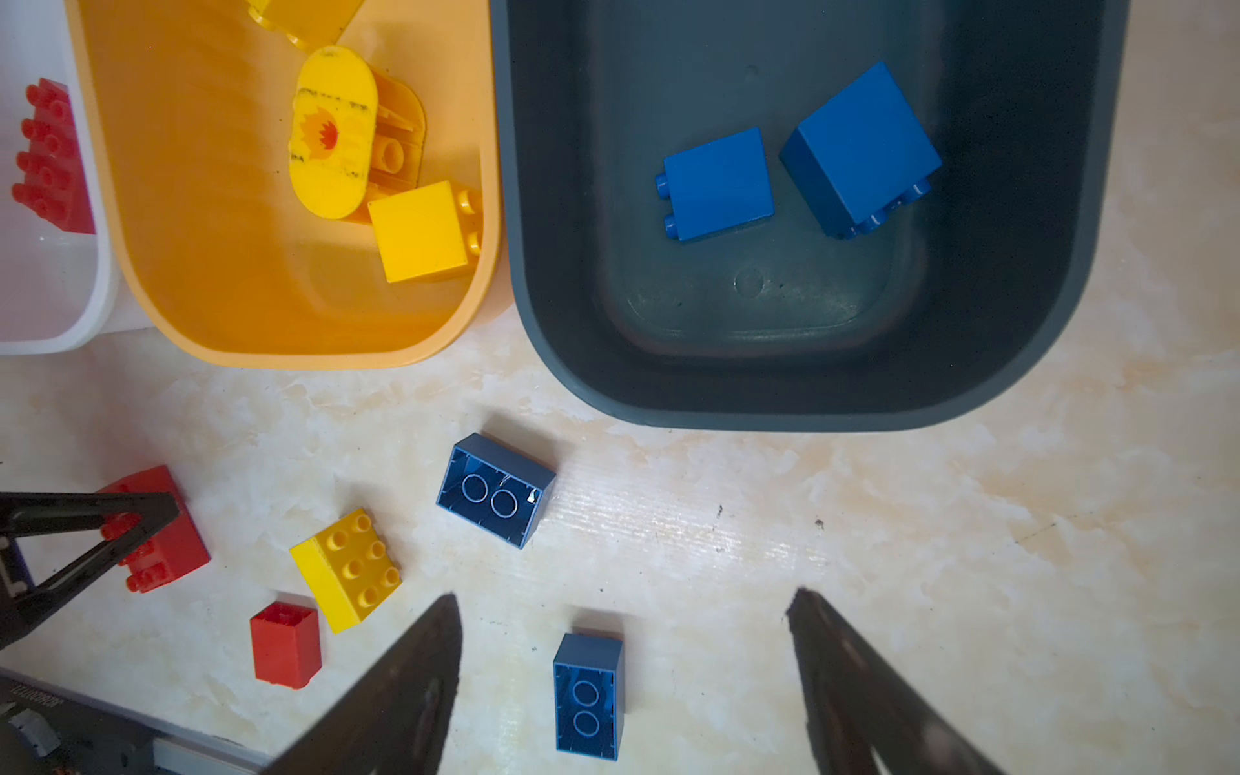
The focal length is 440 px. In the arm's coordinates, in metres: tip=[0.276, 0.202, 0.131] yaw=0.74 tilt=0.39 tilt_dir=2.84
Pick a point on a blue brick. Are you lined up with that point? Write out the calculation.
Blue brick: pixel (493, 491)
Spot straight below the gripper: (670, 447)
Error right in the picture ≈ -0.084 m
Error up in the picture ≈ -0.019 m
Picture right, in the arm's axes = (cos(yaw), sin(yaw)) = (cos(0.74), sin(0.74)) = (0.738, 0.674)
Picture up, in the arm's axes = (-sin(yaw), cos(yaw)) = (-0.674, 0.738)
Move = error right × picture right + error up × picture up = -0.084 × (0.738, 0.674) + (-0.019) × (-0.674, 0.738) = (-0.049, -0.071) m
Goal = tip + move = (0.276, 0.202) + (-0.049, -0.071) = (0.227, 0.131) m
Length of the move = √((-0.049)² + (-0.071)²) = 0.086 m
Lined up (within 0.02 m)? 0.086 ≥ 0.02, so no
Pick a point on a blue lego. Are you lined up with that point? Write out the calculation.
Blue lego: pixel (859, 157)
Spot straight below the gripper: (670, 447)
Error right in the picture ≈ 0.066 m
Error up in the picture ≈ 0.111 m
Picture right, in the arm's axes = (cos(yaw), sin(yaw)) = (cos(0.74), sin(0.74)) = (0.738, 0.674)
Picture up, in the arm's axes = (-sin(yaw), cos(yaw)) = (-0.674, 0.738)
Move = error right × picture right + error up × picture up = 0.066 × (0.738, 0.674) + 0.111 × (-0.674, 0.738) = (-0.026, 0.126) m
Goal = tip + move = (0.276, 0.202) + (-0.026, 0.126) = (0.250, 0.328) m
Length of the move = √((-0.026)² + 0.126²) = 0.129 m
Lined up (within 0.02 m)? 0.129 ≥ 0.02, so no
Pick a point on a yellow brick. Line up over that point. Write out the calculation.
Yellow brick: pixel (342, 560)
Spot straight below the gripper: (670, 447)
Error right in the picture ≈ -0.167 m
Error up in the picture ≈ -0.059 m
Picture right, in the arm's axes = (cos(yaw), sin(yaw)) = (cos(0.74), sin(0.74)) = (0.738, 0.674)
Picture up, in the arm's axes = (-sin(yaw), cos(yaw)) = (-0.674, 0.738)
Move = error right × picture right + error up × picture up = -0.167 × (0.738, 0.674) + (-0.059) × (-0.674, 0.738) = (-0.083, -0.156) m
Goal = tip + move = (0.276, 0.202) + (-0.083, -0.156) = (0.193, 0.046) m
Length of the move = √((-0.083)² + (-0.156)²) = 0.177 m
Lined up before the move (within 0.02 m)? 0.177 ≥ 0.02, so no
